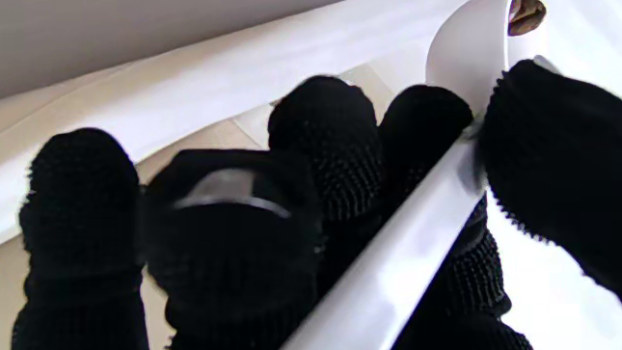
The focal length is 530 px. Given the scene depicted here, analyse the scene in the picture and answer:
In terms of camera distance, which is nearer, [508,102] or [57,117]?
[508,102]

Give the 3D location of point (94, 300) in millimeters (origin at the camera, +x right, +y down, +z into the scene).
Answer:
(-41, 24, 103)

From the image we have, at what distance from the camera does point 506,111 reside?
0.08 meters

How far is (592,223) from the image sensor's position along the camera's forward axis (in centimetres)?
6.8

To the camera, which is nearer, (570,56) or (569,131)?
(569,131)

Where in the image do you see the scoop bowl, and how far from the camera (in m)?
[501, 16], 0.117 m

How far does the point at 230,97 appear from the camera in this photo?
0.40m

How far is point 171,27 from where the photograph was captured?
389 millimetres

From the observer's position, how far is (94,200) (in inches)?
3.63

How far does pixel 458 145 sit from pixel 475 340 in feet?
0.12

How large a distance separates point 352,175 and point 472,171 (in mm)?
21

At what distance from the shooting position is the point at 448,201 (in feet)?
0.28

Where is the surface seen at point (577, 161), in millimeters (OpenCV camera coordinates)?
(36, -2, 71)

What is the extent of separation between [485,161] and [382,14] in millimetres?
400

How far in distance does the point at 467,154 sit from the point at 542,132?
1.7cm

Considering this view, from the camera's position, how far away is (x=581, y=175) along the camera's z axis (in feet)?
0.23

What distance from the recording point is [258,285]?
0.07m

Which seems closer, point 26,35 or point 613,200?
point 613,200
